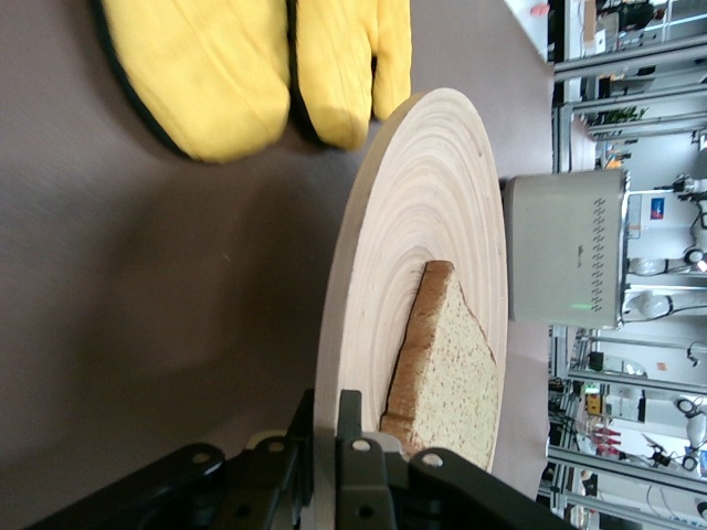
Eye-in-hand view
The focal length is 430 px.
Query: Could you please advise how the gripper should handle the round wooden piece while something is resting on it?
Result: Grip it firmly by the rim and keep it level so that nothing slides off.
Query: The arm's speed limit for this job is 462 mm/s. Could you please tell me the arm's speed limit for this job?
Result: The arm's speed limit for this job is 462 mm/s.
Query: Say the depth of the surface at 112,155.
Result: Around 15.6 centimeters.
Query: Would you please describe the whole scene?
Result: A black gripper is holding the edge of a round wooden board or plate with a slice of bread on it, above a grey-brown table. Yellow and black gloves and a light grey box are also on the table. In the background there are robot arms and metal frames in what looks like a lab or workshop, and the picture is turned on its side.
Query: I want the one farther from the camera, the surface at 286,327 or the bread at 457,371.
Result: The more distant is the bread at 457,371.
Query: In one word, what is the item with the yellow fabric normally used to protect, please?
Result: Hands
